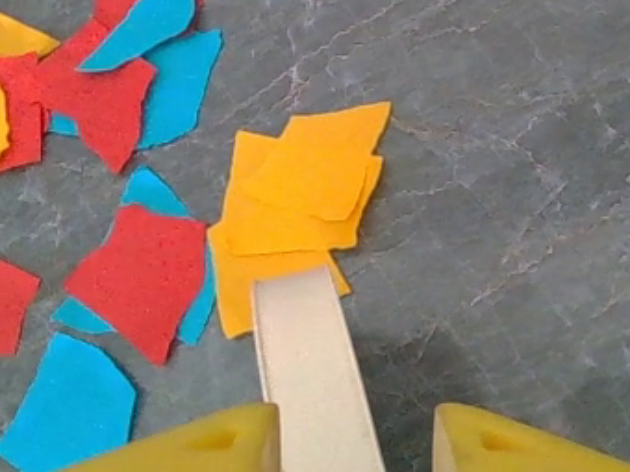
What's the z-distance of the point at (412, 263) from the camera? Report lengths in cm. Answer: 26.3 centimetres.
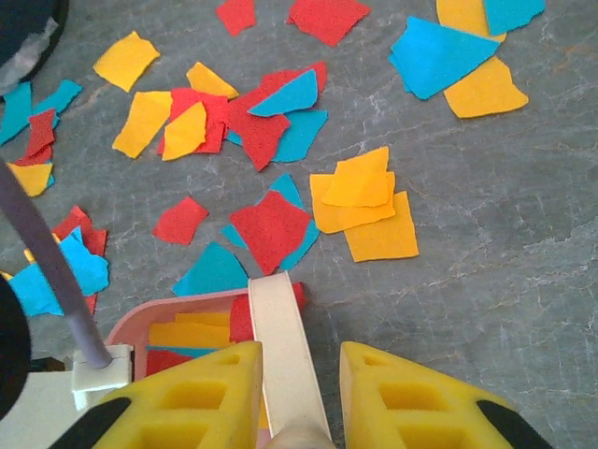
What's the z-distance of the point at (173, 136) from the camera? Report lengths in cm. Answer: 34.2 centimetres.
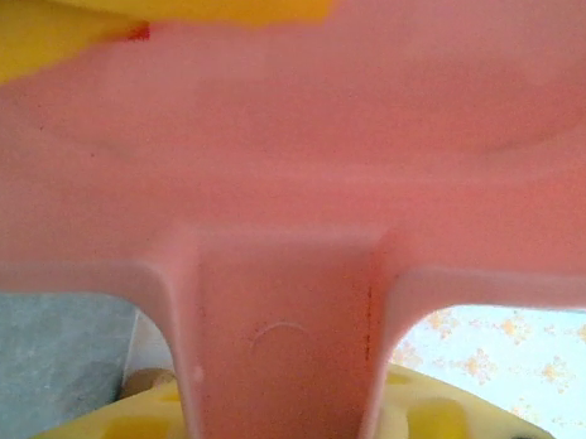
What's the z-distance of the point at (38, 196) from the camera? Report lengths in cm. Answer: 7.1 centimetres.
